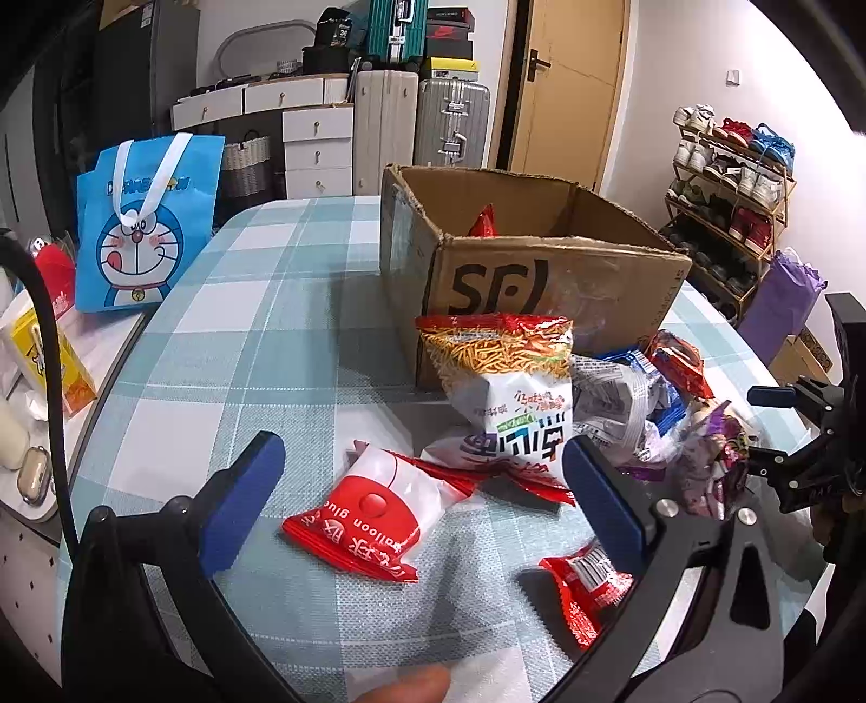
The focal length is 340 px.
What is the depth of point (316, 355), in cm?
22.8
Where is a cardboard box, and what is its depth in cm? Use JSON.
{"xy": [569, 252], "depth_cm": 15.5}
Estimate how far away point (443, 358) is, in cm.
16.2
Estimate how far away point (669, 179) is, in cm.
172.0
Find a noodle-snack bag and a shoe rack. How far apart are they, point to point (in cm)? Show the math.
Noodle-snack bag: pixel (503, 367), depth: about 14.8 cm
Shoe rack: pixel (704, 282), depth: about 121.5 cm
Gap across the image: about 141.0 cm
Depth gap = 121.5 - 14.8 = 106.7 cm
Distance = sqrt(gap across the image^2 + depth gap^2) = sqrt(141.0^2 + 106.7^2) = 176.8 cm
